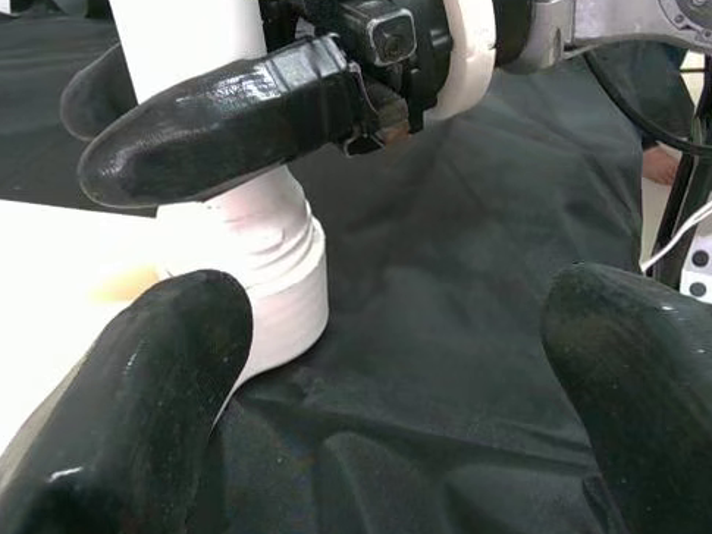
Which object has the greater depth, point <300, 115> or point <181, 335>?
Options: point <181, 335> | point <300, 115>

point <300, 115>

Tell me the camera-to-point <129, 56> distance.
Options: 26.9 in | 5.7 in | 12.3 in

5.7 in

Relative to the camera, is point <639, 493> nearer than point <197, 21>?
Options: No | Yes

Yes

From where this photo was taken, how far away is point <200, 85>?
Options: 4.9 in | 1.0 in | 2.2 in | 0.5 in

4.9 in

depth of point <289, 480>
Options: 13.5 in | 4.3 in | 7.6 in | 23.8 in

7.6 in

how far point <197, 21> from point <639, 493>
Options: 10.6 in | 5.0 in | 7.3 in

5.0 in

